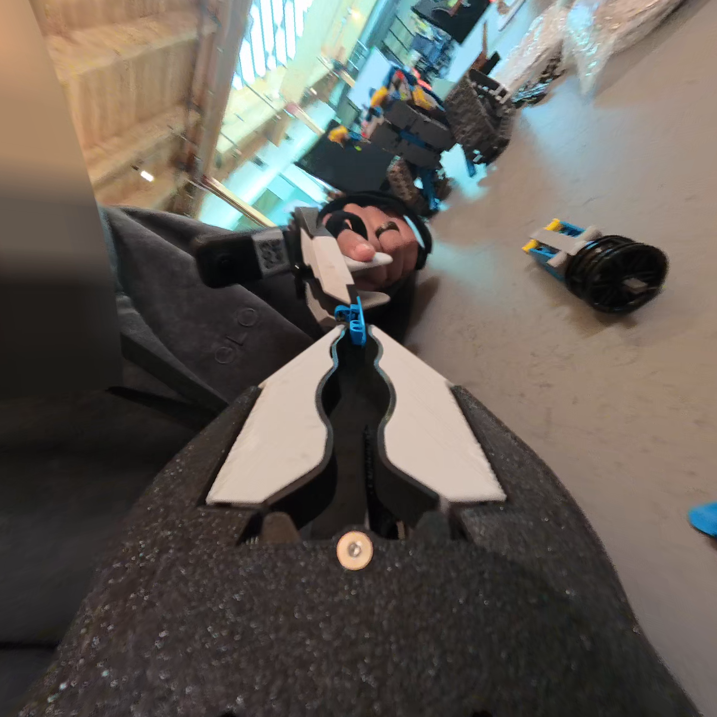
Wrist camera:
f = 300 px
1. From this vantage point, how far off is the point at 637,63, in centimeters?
I'd estimate 23.3 cm.
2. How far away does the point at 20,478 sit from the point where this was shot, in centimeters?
Its depth is about 21.1 cm.
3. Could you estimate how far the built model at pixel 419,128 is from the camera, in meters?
Maybe 0.372 m.
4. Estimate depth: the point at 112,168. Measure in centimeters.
It's roughly 374.6 cm from the lens.
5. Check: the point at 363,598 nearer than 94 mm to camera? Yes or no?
yes
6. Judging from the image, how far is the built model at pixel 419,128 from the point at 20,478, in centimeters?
That's roughly 50.9 cm.
